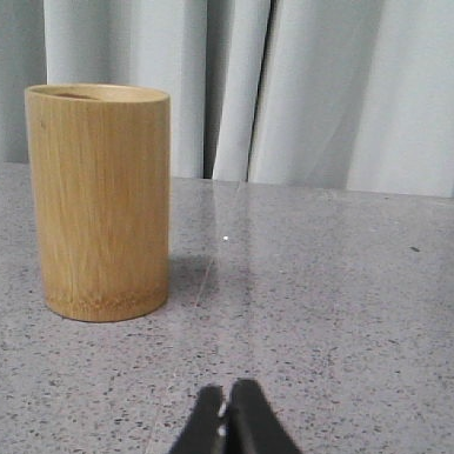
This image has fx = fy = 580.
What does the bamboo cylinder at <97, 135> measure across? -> 2.9 inches
